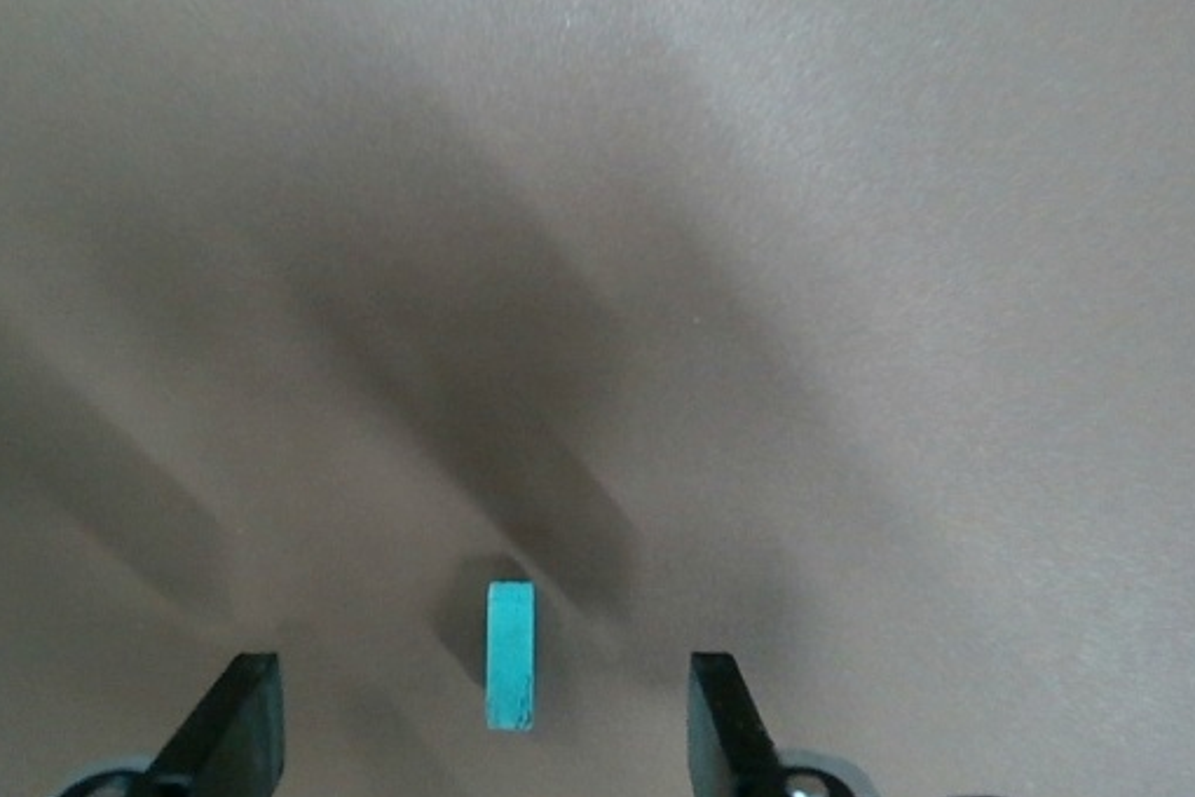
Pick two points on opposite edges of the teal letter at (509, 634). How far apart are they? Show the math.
True size ≈ 2.6 cm
Endpoints: (509, 580), (509, 730)
Size in the image = 730 - 580 = 150 px
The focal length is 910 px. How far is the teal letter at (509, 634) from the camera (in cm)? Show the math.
Distance = focal length * true size / size in the image = 910 * 2.6 / 150 = 15.8 cm
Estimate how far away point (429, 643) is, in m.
0.17
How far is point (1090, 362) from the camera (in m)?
0.16
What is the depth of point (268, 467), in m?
0.16
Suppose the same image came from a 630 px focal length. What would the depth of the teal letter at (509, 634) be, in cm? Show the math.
Distance = focal length * true size / size in the image = 630 * 2.6 / 150 = 10.9 cm
